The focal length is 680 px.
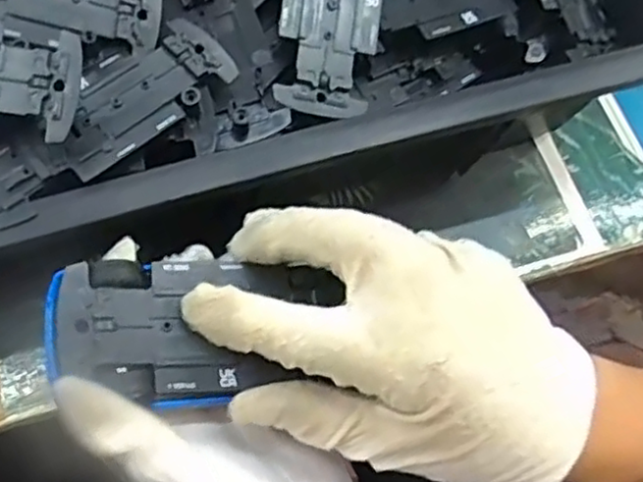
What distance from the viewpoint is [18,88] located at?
0.260 metres

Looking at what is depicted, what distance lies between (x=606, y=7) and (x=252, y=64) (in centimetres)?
18.7

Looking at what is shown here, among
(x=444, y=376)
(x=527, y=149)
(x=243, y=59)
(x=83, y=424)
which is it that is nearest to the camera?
(x=83, y=424)

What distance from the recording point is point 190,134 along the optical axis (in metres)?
0.294

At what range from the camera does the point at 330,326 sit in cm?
22.3

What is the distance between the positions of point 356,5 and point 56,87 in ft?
0.497

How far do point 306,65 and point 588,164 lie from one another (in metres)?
0.199

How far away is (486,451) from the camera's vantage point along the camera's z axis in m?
0.233

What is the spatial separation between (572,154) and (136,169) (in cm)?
26.9

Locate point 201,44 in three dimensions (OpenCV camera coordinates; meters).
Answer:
(-0.055, -0.088, 0.306)

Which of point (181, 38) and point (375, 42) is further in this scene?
point (375, 42)

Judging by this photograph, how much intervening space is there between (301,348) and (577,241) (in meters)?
0.247

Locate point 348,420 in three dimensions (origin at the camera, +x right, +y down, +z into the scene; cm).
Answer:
(0.9, 6.3, 23.9)

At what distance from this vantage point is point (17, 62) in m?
0.262

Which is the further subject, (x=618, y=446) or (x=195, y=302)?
(x=618, y=446)

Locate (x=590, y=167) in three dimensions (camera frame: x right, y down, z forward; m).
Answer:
(0.153, -0.042, 0.436)

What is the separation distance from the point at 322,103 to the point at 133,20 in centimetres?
9.5

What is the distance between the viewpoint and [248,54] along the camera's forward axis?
321 millimetres

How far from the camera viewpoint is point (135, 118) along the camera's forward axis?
28.5cm

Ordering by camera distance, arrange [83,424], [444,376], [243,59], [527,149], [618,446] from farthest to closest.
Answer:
[527,149]
[243,59]
[618,446]
[444,376]
[83,424]

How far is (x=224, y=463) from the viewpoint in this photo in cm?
23.7

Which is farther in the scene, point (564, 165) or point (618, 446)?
point (564, 165)

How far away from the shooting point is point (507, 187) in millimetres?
422
